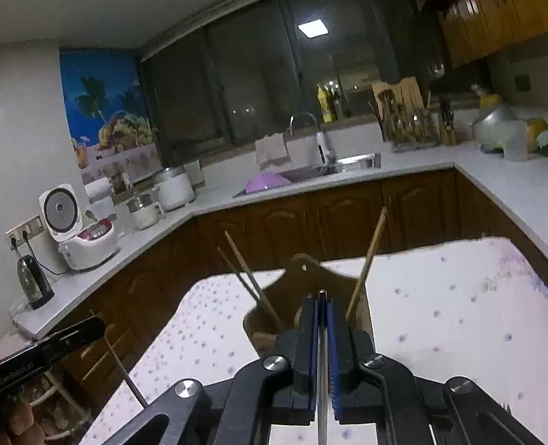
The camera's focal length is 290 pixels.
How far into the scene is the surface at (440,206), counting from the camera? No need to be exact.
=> 115 cm
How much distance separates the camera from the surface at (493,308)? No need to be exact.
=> 34 cm
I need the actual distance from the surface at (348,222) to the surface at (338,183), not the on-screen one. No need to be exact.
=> 20 cm
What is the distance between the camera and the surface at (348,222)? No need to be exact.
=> 134 cm
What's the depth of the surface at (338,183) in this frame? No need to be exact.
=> 127 cm
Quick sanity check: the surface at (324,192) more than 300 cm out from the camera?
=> No
